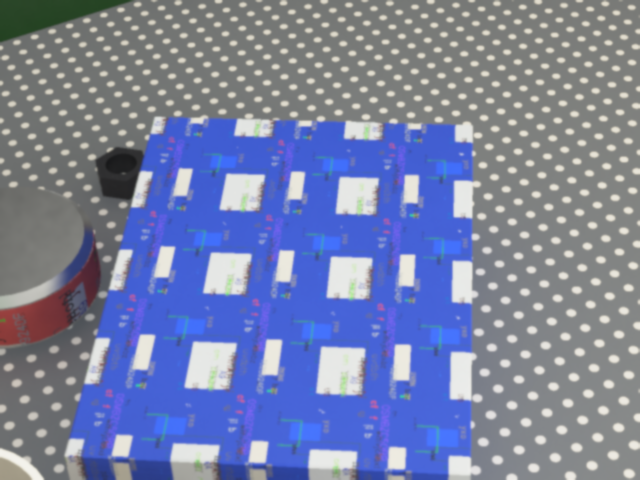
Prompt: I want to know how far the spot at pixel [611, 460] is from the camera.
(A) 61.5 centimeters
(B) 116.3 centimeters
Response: A

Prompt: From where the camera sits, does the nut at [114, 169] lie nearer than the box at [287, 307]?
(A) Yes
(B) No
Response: B

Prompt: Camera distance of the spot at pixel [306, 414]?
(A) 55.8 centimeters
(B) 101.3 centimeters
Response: A

